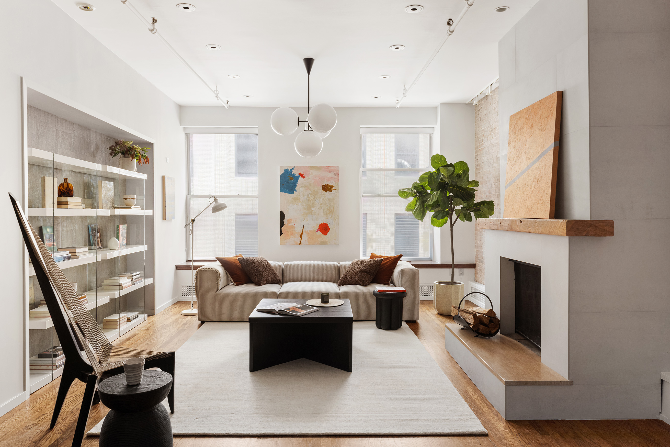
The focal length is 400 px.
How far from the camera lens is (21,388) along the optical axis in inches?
106

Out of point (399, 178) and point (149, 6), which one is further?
point (399, 178)

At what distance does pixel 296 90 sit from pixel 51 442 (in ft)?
14.3

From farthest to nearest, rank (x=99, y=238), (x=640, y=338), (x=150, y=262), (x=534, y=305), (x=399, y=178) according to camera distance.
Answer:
(x=399, y=178)
(x=150, y=262)
(x=99, y=238)
(x=534, y=305)
(x=640, y=338)

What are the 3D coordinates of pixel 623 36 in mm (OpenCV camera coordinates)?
(1693, -1095, 2340)

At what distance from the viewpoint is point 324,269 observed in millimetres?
5340

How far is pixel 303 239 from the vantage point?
6.01 meters

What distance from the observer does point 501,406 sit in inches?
95.4

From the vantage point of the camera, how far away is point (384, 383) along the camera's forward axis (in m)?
2.92

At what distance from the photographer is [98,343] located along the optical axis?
92.9 inches

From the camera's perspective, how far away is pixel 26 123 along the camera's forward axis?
292 centimetres

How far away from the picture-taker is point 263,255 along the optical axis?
6.07m

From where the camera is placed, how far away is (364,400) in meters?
2.63

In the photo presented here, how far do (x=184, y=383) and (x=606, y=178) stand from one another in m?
3.11

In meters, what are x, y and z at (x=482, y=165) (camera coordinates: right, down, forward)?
(2.09, -0.82, 5.64)

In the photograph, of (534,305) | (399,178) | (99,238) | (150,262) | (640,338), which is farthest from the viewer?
(399,178)

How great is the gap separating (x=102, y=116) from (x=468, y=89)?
427cm

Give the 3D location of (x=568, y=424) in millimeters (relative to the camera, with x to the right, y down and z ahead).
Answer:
(1370, 1178, 2344)

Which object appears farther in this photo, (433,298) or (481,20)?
(433,298)

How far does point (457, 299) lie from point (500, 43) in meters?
2.97

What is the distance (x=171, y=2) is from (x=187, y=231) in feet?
12.8

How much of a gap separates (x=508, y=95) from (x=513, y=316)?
1.88 meters

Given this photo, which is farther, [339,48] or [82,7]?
[339,48]
